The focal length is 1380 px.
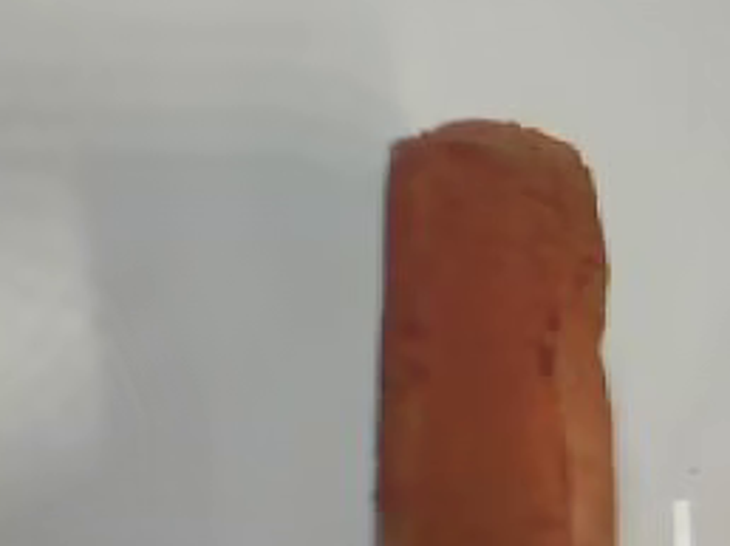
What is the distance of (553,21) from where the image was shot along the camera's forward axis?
281mm

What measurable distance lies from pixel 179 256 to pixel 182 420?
0.031m

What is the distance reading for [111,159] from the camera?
260 millimetres

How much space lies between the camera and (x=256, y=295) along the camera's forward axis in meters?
0.267

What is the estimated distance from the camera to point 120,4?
260mm

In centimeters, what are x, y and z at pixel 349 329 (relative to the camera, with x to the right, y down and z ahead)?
(-0.3, 1.1, 27.1)

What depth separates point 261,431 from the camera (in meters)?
0.267

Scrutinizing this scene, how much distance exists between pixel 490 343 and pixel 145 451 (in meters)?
0.174

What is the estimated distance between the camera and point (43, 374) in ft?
0.843

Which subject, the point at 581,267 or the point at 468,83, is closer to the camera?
the point at 581,267

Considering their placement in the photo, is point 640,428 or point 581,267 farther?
point 640,428

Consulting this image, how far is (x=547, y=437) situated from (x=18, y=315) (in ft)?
0.585

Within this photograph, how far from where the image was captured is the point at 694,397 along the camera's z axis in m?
0.291

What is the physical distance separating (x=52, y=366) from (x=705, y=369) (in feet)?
0.439

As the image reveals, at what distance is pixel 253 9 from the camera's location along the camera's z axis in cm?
26.6

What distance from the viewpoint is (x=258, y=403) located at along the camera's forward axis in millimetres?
267

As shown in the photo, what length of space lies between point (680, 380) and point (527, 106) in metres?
0.067

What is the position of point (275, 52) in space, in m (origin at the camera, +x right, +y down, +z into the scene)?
(-0.017, -0.042, 0.267)

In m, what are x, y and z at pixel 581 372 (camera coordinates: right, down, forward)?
(0.016, 0.007, 0.099)
